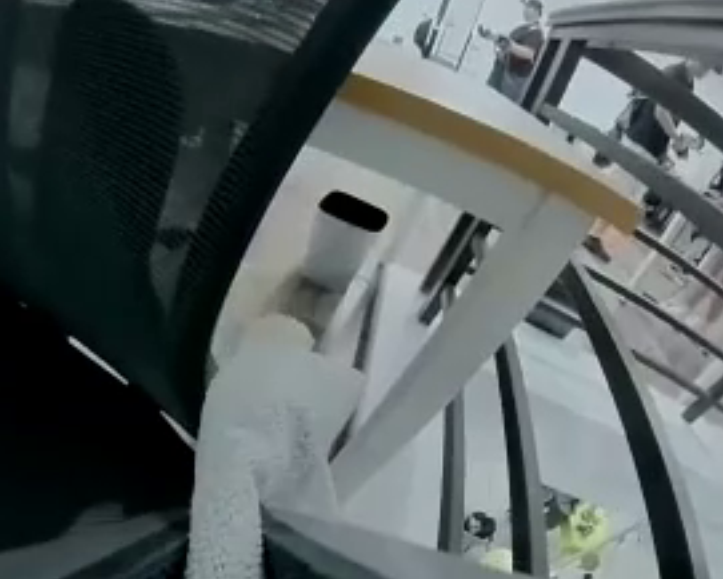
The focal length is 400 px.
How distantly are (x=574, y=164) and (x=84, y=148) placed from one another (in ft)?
1.181

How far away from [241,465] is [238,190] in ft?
0.453

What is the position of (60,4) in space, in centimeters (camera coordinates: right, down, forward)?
(-17.9, -19.4, 18.2)

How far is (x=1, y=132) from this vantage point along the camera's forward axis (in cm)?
21.3

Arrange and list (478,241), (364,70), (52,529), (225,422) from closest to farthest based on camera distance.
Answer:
(225,422)
(52,529)
(364,70)
(478,241)

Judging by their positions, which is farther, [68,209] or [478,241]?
[478,241]

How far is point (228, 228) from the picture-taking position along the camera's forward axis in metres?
0.197

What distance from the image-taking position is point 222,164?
19.2cm

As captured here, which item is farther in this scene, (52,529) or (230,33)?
(52,529)

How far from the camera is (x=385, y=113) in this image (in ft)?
0.987

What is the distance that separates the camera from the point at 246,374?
0.120 metres

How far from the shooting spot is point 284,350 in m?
0.131

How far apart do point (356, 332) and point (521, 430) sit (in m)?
0.785

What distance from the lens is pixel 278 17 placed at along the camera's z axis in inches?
6.90

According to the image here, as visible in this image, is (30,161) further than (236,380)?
Yes

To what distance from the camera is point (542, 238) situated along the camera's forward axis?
0.343 m

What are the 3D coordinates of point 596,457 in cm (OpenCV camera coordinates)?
(78.5, 51.9, 124.3)

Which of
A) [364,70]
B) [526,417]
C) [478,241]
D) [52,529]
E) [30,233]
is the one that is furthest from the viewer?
[478,241]

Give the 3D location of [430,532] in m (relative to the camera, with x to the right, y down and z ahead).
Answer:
(0.136, 0.404, 0.640)

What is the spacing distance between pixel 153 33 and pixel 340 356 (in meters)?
1.054

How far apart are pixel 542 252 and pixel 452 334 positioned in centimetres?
12.2

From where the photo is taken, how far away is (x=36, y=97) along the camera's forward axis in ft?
0.658
